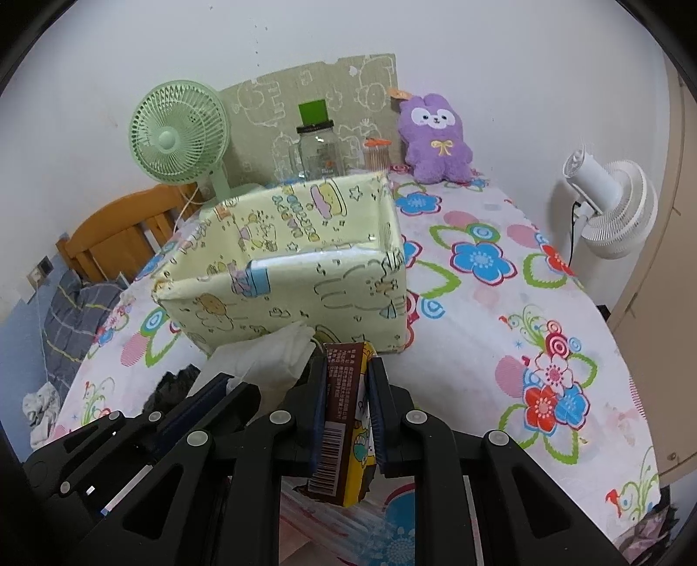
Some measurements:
Q1. distance from camera to the spot at (x=268, y=161)? Tell me briefly.
A1. About 58.1 centimeters from the camera.

Q2. distance from camera to the brown-and-yellow snack packet seen at (x=344, y=436)? Tell me briefly.
A2. About 9.2 centimeters from the camera.

Q3. distance from camera to the spot at (x=307, y=388)? Tell me briefly.
A3. About 9.4 centimeters from the camera.

